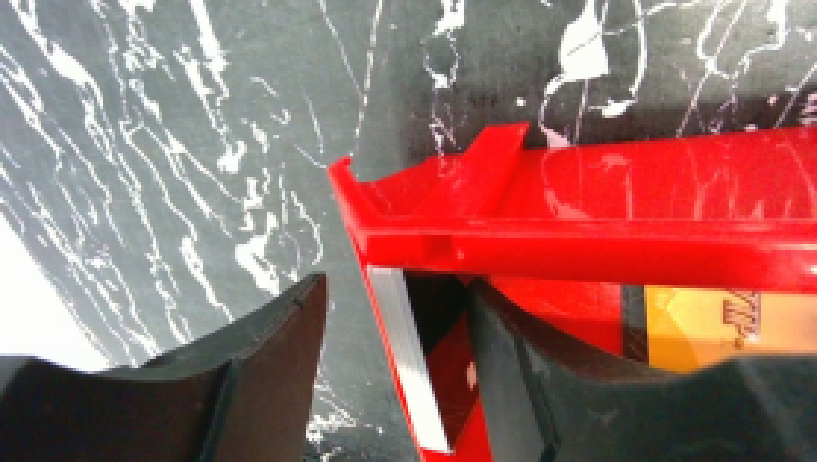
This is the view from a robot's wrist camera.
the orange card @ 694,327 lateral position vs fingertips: right: 10.5 centimeters
